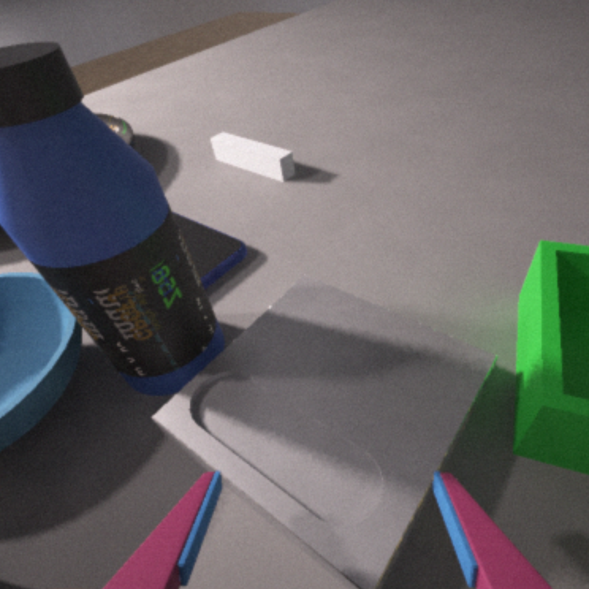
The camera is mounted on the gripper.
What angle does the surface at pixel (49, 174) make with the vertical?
26°
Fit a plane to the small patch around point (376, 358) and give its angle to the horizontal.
0°
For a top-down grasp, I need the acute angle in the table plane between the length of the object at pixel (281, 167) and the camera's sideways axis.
42°
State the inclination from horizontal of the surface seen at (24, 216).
64°
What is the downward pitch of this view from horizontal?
43°
